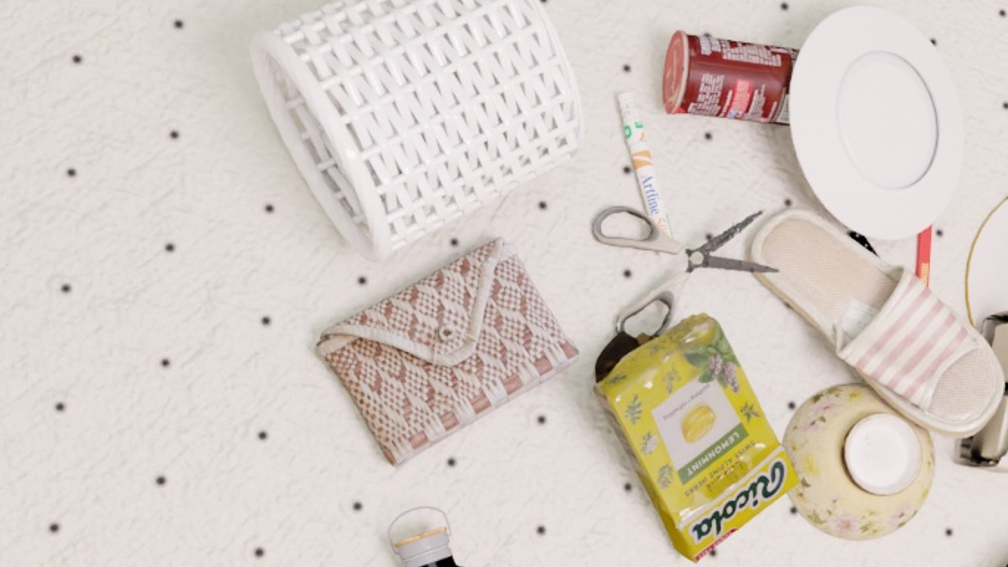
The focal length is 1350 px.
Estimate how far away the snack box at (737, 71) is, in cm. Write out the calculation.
Opposite edges: (663, 70), (789, 87)
True size ~ 11.2 cm
Apparent size = sqrt((789 - 663)**2 + (87 - 70)**2) = 127 px
Depth = focal length * true size / apparent size = 1350 * 11.2 / 127 = 119.1 cm
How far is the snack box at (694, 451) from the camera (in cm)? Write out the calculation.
Opposite edges: (647, 338), (743, 526)
True size ~ 17.4 cm
Apparent size = sqrt((743 - 647)**2 + (526 - 338)**2) = 211 px
Depth = focal length * true size / apparent size = 1350 * 17.4 / 211 = 111.3 cm
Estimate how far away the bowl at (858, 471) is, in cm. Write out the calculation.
Opposite edges: (858, 383), (858, 541)
True size ~ 13.8 cm
Apparent size = 541 - 383 = 158 px
Depth = focal length * true size / apparent size = 1350 * 13.8 / 158 = 117.9 cm
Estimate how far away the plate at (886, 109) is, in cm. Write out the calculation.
Opposite edges: (875, 7), (875, 239)
True size ~ 20.7 cm
Apparent size = 239 - 7 = 232 px
Depth = focal length * true size / apparent size = 1350 * 20.7 / 232 = 120.5 cm
